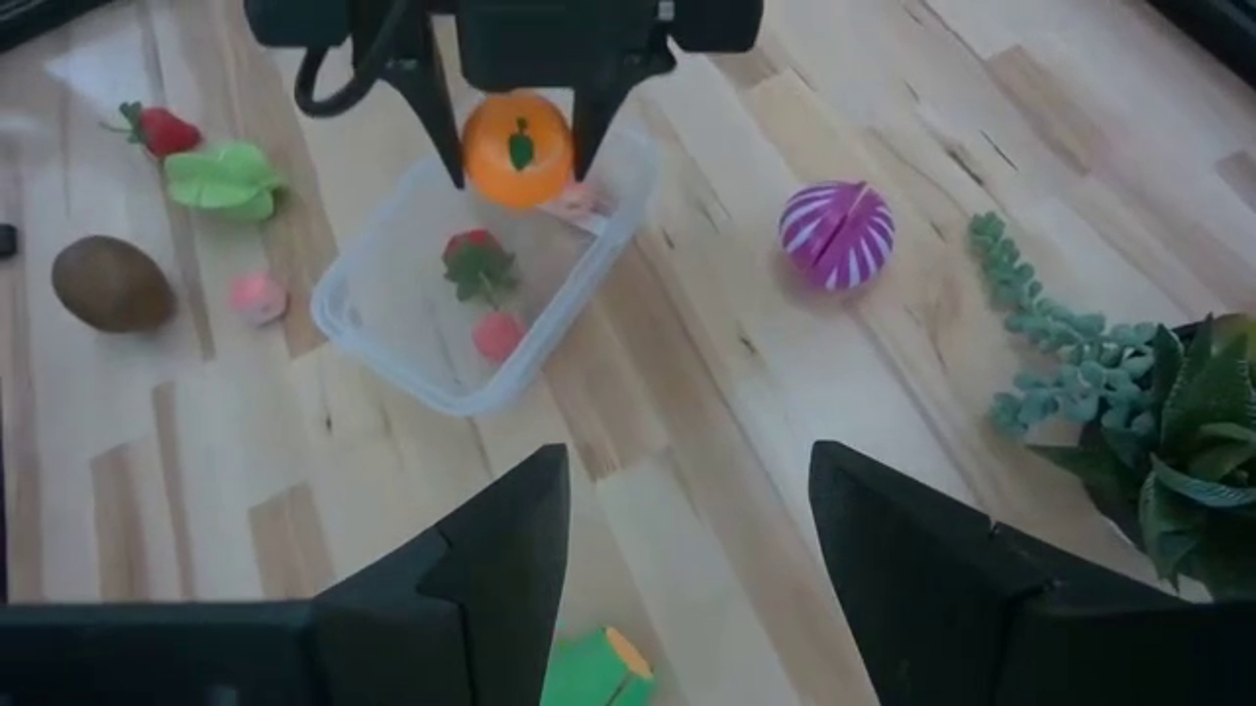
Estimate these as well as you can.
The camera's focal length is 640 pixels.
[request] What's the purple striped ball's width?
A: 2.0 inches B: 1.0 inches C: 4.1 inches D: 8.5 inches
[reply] A
